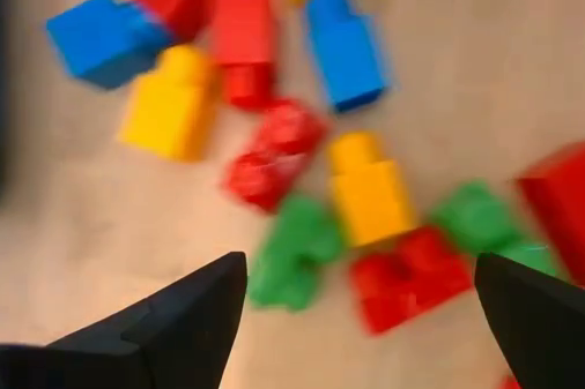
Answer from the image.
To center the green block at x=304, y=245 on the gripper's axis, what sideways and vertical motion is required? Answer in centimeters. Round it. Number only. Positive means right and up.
-2, -3
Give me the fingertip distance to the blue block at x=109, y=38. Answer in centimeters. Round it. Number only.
18
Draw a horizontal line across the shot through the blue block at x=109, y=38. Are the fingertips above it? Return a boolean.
false
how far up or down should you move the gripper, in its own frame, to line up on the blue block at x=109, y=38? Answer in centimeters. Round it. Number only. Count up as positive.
7
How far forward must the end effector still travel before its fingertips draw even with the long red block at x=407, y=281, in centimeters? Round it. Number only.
7
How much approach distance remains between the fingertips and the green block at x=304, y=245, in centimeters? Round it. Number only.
8
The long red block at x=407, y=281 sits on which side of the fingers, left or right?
right
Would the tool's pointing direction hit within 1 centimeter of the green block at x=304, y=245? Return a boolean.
false
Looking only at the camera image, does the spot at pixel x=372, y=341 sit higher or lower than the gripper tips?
lower
